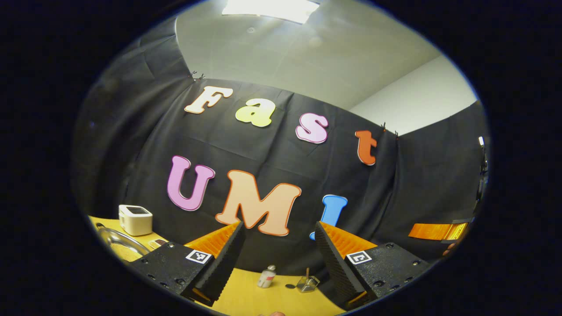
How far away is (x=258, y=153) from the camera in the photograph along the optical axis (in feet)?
2.183

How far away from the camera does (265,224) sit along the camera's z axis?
1.806 ft

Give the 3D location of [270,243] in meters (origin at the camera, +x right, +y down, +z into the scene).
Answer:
(-0.047, 0.428, 0.530)

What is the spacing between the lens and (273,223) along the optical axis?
1.826ft

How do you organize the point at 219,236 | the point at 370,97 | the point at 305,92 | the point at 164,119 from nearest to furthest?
the point at 219,236, the point at 164,119, the point at 370,97, the point at 305,92

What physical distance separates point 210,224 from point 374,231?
819mm

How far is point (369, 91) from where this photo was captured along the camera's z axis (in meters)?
1.062

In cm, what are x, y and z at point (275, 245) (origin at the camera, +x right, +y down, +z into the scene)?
(-2.3, 44.2, 52.8)

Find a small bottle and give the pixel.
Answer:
[266, 277]

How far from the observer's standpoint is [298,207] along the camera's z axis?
59.4 cm

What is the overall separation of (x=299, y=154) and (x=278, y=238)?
46.7cm

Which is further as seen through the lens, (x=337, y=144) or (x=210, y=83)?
(x=210, y=83)

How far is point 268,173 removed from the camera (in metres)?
0.638

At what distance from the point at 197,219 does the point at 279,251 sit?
0.426 metres

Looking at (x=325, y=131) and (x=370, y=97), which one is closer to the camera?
(x=325, y=131)

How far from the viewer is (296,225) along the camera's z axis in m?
0.567

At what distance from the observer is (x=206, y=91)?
849 mm

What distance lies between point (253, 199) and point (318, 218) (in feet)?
1.039
